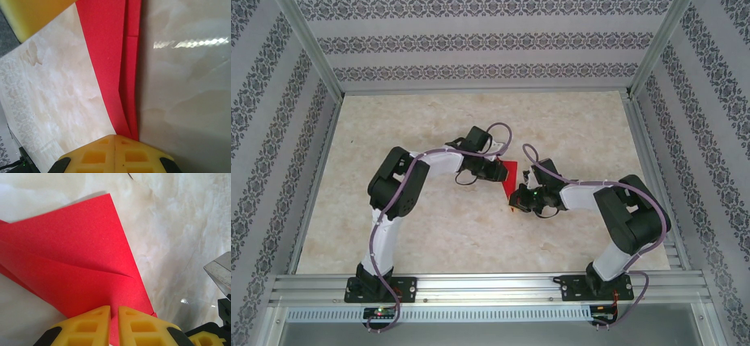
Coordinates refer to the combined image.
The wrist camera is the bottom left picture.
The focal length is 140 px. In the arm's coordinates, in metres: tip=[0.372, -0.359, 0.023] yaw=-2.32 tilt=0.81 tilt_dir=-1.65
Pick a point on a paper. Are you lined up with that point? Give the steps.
Paper: at (72, 256)
Spot straight below the gripper: (111, 311)
Gap right in the picture ≈ -0.028 m
Gap up in the picture ≈ 0.037 m
Picture right, in the arm's axes = (cos(yaw), sin(yaw)) = (cos(-2.32), sin(-2.32)) = (-0.681, -0.732)
Picture up, in the arm's axes = (-sin(yaw), cos(yaw)) = (0.732, -0.681)
Move = gap right × picture right + gap up × picture up = -0.028 × (-0.681, -0.732) + 0.037 × (0.732, -0.681) = (0.046, -0.005) m
Target = tip + move = (0.372, -0.359) + (0.046, -0.005) = (0.418, -0.364) m
Distance to move = √(0.046² + (-0.005)²) = 0.046 m
Lined up (within 0.02 m)? 0.046 ≥ 0.02, so no
